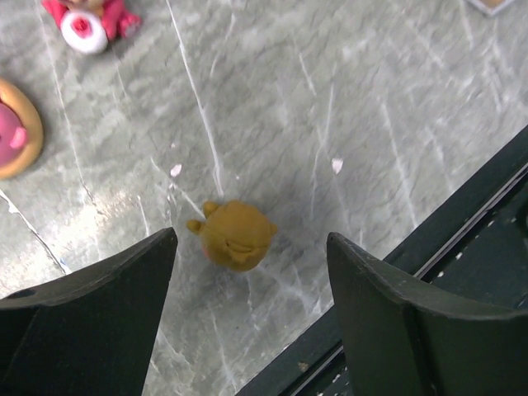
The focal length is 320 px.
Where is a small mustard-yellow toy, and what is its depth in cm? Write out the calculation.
Location: (235, 235)
Edge pixels: (209, 257), (255, 207)
Span in the image = √((255 - 209)² + (257 - 207)²) = 68 px
Real span ≈ 3.5 cm
Distance from the camera = focal length × real span / span in the image = 320 × 3.5 / 68 = 16.5 cm
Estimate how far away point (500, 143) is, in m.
0.25
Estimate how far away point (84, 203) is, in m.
0.19
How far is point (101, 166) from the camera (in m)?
0.19
